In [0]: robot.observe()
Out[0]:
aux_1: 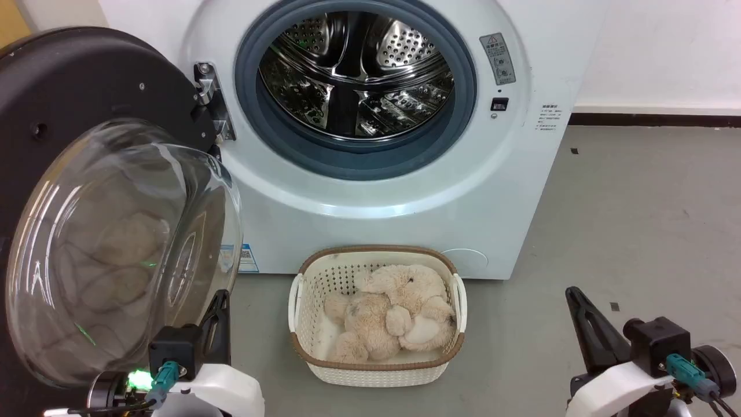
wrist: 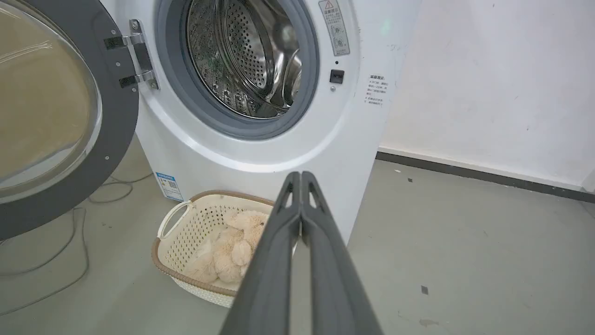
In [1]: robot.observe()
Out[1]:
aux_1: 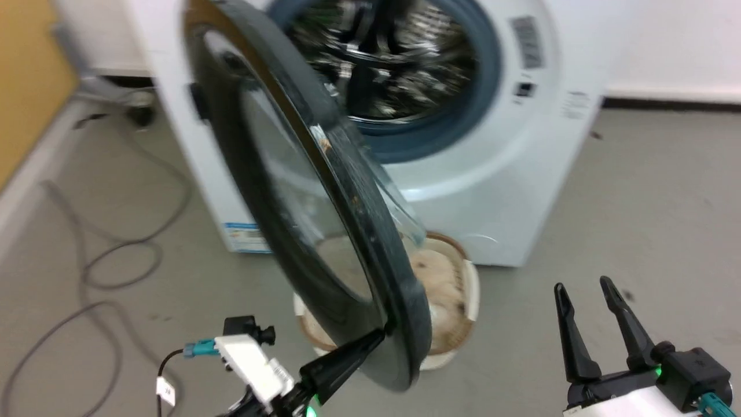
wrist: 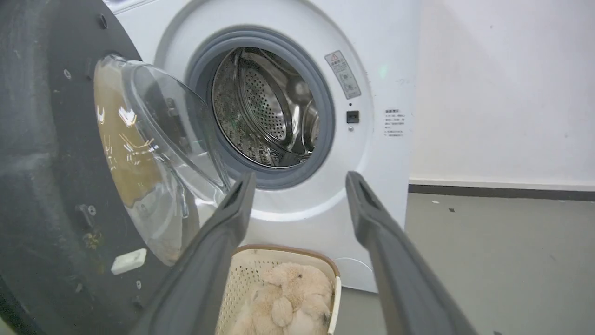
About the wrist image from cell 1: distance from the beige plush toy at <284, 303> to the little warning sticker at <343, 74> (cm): 46.6
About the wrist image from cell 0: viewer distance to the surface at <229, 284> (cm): 53.7
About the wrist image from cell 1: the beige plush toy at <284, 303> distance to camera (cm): 47.6
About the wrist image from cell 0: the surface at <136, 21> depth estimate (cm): 43.8
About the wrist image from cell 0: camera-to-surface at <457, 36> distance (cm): 70.4
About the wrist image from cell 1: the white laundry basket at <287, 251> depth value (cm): 58.8
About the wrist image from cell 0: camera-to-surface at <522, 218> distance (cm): 79.2
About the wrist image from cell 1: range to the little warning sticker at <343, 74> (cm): 38.2
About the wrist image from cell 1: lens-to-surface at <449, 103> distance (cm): 78.8
